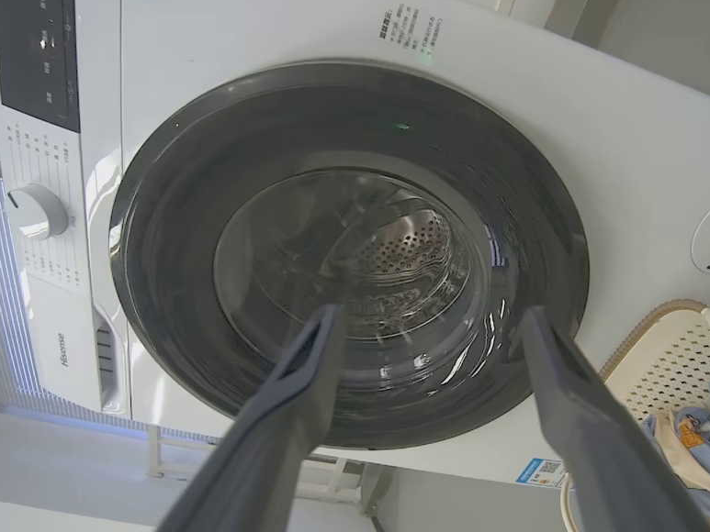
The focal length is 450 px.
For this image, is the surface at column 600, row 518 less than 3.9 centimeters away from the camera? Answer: No
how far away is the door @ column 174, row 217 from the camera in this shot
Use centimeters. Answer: Approx. 43.3 centimeters
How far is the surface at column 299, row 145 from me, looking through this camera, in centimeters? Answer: Approx. 38.6 centimeters
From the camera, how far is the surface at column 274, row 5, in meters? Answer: Approx. 0.351 meters
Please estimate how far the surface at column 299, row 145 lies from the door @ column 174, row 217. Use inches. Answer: Approx. 5.4 inches
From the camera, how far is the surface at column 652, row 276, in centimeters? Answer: Approx. 45.9 centimeters
